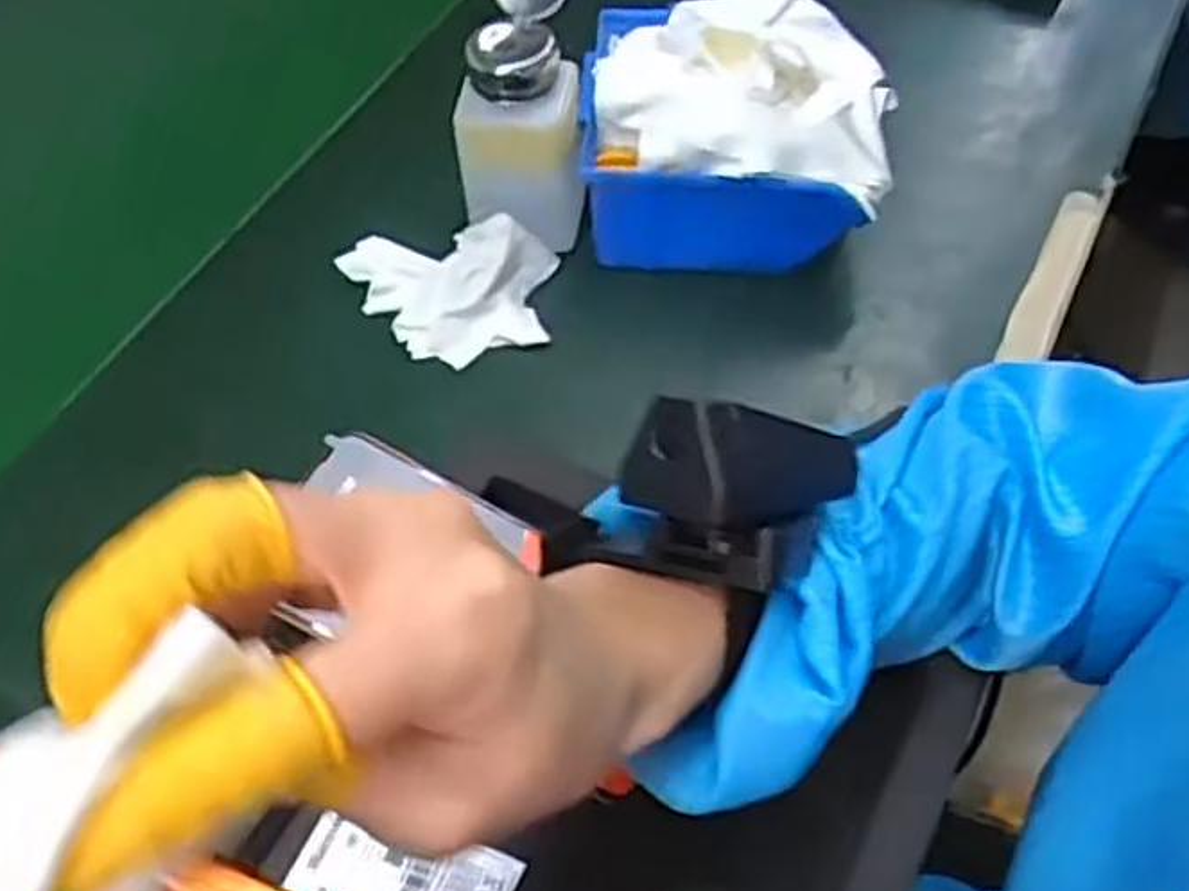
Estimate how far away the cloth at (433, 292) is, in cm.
53.7
